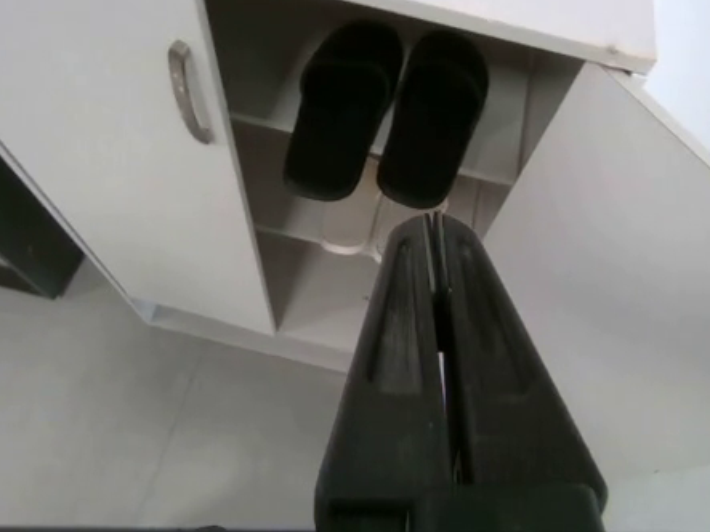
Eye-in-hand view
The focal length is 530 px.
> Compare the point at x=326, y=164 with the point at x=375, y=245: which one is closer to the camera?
the point at x=326, y=164
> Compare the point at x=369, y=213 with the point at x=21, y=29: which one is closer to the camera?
the point at x=21, y=29
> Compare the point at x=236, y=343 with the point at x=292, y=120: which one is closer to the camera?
the point at x=292, y=120
